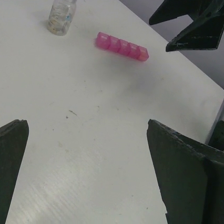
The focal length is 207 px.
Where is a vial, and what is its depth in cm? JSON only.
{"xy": [61, 11], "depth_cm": 43.2}
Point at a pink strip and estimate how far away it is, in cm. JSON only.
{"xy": [122, 46], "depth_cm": 51.2}
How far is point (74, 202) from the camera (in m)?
0.279
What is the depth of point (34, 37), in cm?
44.1
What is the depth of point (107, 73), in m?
0.463
